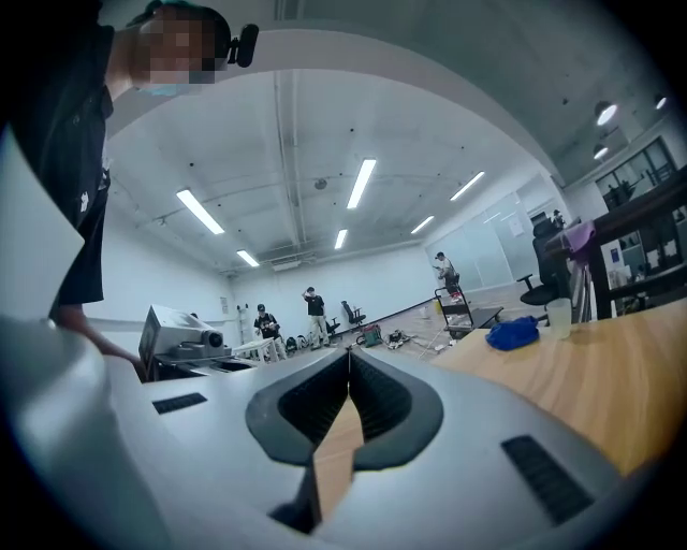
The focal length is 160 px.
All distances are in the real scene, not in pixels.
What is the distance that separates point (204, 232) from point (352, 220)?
13.541ft

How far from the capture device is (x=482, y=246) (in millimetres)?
4155

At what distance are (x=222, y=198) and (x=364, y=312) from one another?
208.18 inches

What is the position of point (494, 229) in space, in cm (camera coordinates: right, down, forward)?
(421.5, -120.0, 365.9)

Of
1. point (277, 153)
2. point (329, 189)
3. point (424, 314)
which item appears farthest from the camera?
point (424, 314)

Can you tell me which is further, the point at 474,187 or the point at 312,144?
the point at 474,187

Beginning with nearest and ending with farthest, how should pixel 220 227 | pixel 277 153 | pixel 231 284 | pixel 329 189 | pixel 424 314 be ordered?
1. pixel 277 153
2. pixel 220 227
3. pixel 329 189
4. pixel 424 314
5. pixel 231 284

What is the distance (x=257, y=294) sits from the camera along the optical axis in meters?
5.43

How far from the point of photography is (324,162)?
8.918 feet

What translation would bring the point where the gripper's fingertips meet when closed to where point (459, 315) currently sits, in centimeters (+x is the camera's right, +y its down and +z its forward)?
(159.0, 57.1, 188.1)

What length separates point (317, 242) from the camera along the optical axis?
558.0 centimetres

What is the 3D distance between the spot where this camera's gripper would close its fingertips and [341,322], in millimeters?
5835

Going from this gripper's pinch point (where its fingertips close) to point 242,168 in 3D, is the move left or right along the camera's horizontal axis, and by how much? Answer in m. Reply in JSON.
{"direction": "left", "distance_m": 1.690}

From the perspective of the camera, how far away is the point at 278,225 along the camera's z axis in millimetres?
3953

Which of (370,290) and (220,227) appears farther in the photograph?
(370,290)

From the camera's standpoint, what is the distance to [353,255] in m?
6.12

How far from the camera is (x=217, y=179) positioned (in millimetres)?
2059

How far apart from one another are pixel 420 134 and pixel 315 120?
208.3cm

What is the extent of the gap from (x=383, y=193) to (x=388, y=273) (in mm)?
3028

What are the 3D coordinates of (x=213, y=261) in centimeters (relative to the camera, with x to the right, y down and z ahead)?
(-400.1, -28.2, 402.3)

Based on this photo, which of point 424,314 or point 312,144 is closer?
point 312,144

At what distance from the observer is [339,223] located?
506.2 centimetres

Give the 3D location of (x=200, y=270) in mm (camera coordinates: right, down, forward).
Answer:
(-4132, -25, 3637)

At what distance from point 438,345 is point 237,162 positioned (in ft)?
13.79

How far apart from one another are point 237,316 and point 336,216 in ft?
16.20

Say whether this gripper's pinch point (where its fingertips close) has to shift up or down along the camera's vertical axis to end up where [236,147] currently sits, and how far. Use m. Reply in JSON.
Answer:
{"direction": "up", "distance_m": 1.826}

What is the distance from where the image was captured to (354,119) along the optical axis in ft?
6.62
